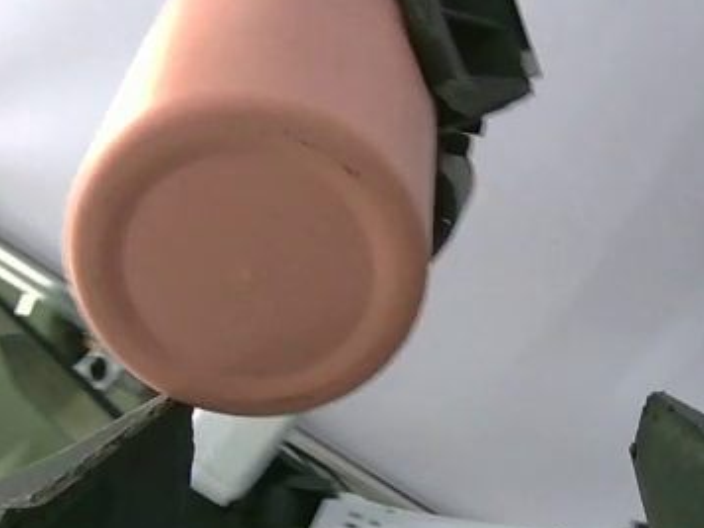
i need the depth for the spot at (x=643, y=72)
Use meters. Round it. 0.64 metres
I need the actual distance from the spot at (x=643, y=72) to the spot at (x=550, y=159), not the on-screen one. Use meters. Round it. 0.11 metres
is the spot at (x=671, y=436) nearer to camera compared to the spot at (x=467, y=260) yes
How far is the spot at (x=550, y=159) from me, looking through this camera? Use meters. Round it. 0.68 metres
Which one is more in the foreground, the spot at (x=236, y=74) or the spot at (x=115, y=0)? the spot at (x=236, y=74)
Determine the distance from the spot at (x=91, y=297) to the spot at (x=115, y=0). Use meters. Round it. 0.68 metres
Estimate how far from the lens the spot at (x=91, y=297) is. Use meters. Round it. 0.13 metres
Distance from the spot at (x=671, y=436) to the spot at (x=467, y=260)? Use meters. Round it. 0.62 metres
